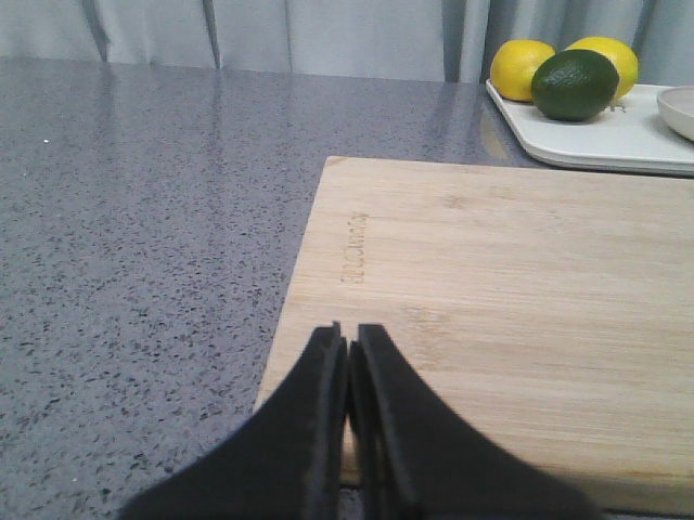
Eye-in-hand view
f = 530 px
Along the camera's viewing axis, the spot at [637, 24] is 64.5 centimeters out.
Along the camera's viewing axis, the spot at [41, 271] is 25.4 centimeters out.
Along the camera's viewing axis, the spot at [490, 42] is 65.8 centimeters out.
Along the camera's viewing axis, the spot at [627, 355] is 19.6 centimeters out.
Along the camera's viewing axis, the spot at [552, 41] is 67.2 centimeters out.
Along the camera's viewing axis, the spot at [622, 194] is 32.8 centimeters out.
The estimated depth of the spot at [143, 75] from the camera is 60.7 centimeters.
